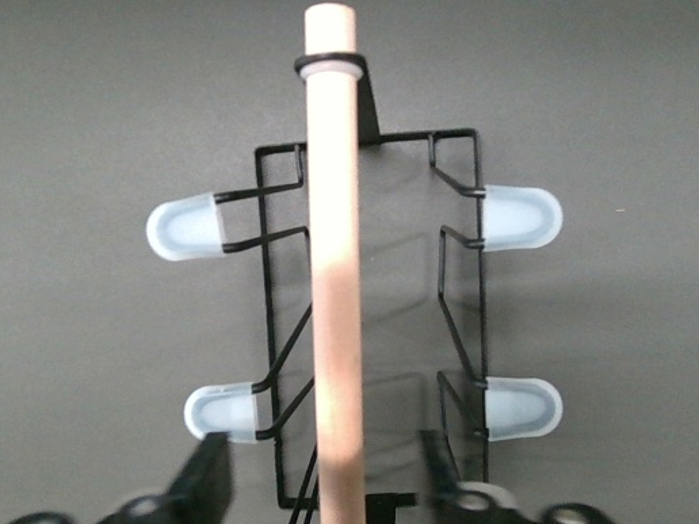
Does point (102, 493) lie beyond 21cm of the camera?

Yes

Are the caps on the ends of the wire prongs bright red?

No, the caps are a pale, translucent bluish white.

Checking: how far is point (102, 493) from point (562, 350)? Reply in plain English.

31cm or so.

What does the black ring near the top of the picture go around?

The black ring goes around the upper part of the wooden rod.

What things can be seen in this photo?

A wooden rod, a black wire rack with pale translucent tips, and a dark gripper's fingers are visible against a grey surface.

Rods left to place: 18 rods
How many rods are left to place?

18 rods

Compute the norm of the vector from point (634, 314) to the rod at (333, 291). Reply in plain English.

approx 24cm

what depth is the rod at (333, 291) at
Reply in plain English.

I'd say 15cm.

